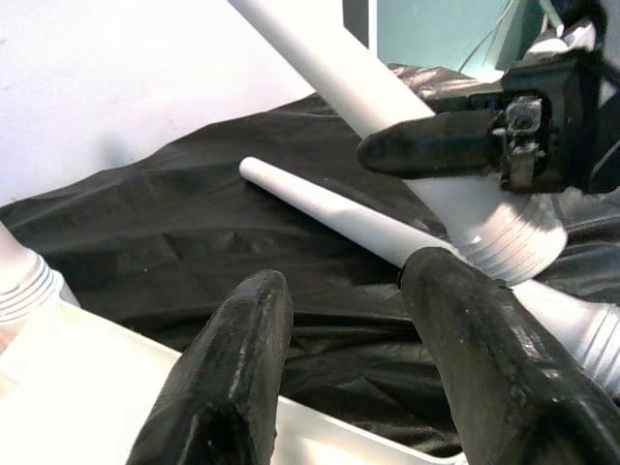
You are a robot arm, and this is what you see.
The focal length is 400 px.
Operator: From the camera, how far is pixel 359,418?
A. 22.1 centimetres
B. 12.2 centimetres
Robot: A.
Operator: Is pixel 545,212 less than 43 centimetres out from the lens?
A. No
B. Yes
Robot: B.
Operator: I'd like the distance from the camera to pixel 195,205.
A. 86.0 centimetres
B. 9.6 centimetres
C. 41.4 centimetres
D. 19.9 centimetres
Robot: C.
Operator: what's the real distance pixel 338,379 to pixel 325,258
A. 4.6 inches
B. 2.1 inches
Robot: A.
